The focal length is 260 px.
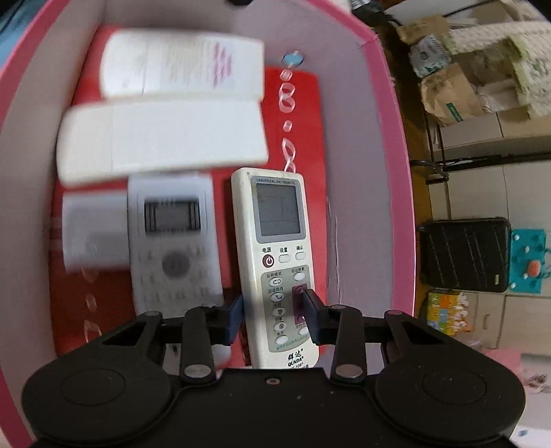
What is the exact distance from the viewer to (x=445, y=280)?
1.12m

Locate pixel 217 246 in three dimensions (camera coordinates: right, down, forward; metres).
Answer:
(-0.033, 0.005, 0.148)

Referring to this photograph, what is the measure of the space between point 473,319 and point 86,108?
1.73m

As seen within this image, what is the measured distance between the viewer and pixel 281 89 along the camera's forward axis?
0.18 meters

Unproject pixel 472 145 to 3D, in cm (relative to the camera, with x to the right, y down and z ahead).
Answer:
(117.8, -54.4, 110.0)

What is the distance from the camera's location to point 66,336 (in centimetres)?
9.8

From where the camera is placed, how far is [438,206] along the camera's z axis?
50.93 inches

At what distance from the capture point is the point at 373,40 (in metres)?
0.15

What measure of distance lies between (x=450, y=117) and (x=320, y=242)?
1.37 m

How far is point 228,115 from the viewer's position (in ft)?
0.49

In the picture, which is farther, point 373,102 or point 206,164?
point 373,102

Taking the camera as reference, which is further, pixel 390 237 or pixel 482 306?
pixel 482 306

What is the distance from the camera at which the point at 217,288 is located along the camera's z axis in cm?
14.7

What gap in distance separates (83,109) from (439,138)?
5.523ft

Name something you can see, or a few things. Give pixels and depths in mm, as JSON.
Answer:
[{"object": "cream air-conditioner remote", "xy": [277, 255], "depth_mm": 154}]

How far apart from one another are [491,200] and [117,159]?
152.7cm

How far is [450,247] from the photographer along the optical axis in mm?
1082

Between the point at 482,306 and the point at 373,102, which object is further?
the point at 482,306
